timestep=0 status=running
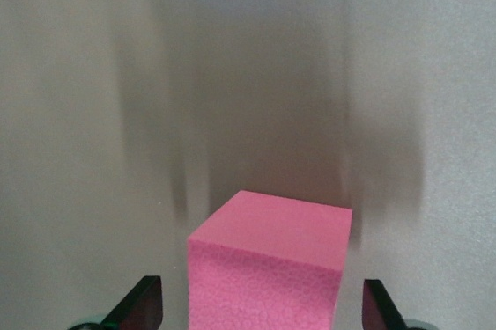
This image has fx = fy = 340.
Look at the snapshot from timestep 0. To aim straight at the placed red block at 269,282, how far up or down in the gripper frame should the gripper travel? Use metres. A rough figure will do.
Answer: 0.02 up
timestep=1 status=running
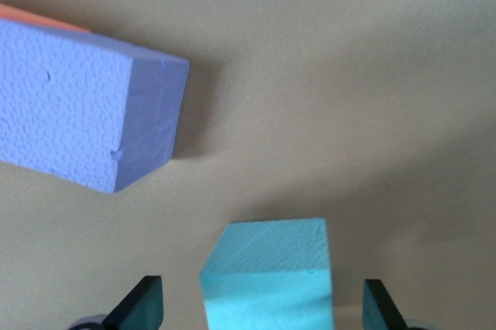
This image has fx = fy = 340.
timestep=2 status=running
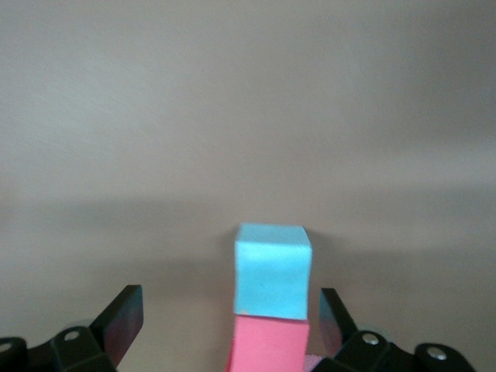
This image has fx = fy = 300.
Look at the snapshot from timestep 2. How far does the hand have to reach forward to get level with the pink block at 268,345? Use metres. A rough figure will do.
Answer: 0.07
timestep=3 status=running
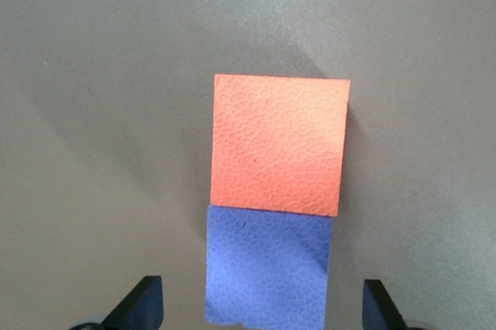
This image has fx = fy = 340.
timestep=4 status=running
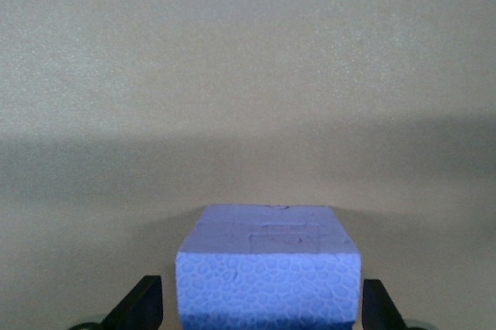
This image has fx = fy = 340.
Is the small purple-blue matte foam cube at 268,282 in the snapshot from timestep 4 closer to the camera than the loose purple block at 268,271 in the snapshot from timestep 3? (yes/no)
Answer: yes
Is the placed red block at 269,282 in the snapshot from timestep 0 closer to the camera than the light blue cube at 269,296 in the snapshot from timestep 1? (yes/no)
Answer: yes
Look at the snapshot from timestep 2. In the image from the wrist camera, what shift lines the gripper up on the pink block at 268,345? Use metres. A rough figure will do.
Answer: 0.02 to the right, 0.07 down
